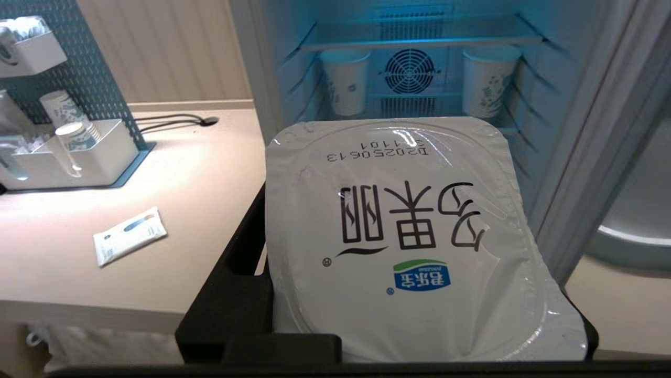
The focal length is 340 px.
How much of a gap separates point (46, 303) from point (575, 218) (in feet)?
2.557

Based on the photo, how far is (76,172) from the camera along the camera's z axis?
2.593 ft

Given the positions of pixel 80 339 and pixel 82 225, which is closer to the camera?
pixel 82 225

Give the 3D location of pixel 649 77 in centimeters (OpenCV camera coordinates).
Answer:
(23.2, -8.4, 25.0)

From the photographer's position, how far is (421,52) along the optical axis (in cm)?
54.3

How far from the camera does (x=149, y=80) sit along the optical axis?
41.67 inches

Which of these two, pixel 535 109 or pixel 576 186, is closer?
pixel 576 186

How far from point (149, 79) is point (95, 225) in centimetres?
55.4

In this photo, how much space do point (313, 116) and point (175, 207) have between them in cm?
40.2

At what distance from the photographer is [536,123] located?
41.5 cm

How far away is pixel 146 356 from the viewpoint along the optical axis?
0.891 m

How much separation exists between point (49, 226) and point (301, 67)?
2.164 feet

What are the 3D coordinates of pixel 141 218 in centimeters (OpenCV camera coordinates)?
(-40.0, 5.6, 69.8)

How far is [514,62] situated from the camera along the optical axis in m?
0.444

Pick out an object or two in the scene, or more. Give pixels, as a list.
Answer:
- cup (409, 236)

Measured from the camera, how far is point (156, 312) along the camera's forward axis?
21.08 inches

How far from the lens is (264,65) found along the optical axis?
14.85 inches

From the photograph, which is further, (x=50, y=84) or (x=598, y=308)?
(x=50, y=84)
